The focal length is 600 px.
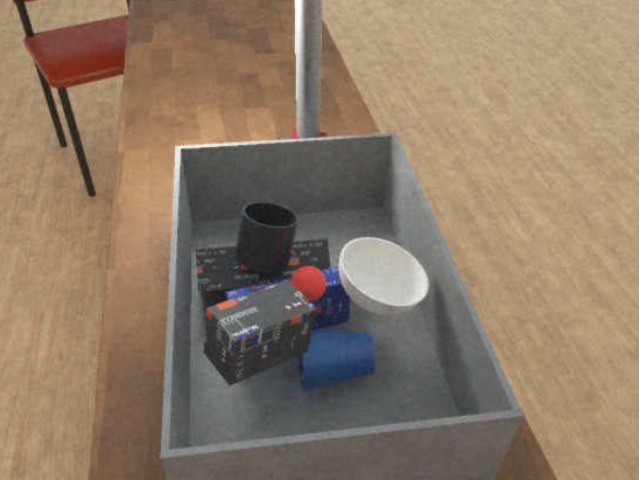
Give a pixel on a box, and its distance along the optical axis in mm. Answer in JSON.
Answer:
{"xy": [258, 331], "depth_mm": 734}

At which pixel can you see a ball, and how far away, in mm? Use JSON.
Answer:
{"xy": [309, 282], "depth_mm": 860}

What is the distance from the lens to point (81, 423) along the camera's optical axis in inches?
59.44

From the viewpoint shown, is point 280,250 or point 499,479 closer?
point 499,479

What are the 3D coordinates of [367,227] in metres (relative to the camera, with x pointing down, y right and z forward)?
(-0.025, 0.094, 1.172)

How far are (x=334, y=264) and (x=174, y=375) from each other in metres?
0.437

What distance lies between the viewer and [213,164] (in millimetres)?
1092

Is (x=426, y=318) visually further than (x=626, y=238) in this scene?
No

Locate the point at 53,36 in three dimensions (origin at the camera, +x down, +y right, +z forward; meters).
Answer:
(-0.723, -0.949, 2.149)

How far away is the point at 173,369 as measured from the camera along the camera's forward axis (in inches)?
28.22

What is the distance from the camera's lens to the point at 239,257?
36.07 inches

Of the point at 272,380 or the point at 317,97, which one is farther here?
the point at 317,97

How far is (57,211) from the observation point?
2.139 meters

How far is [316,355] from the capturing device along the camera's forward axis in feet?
2.745

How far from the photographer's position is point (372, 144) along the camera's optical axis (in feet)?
3.660

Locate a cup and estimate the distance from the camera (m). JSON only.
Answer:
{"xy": [336, 359], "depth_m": 0.842}

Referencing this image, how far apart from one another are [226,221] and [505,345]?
972 mm

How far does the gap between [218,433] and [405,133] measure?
1.966 meters

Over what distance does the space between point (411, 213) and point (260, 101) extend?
2.205 ft

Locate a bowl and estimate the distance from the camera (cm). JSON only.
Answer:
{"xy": [381, 276], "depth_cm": 94.9}

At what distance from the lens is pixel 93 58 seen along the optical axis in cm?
202.4
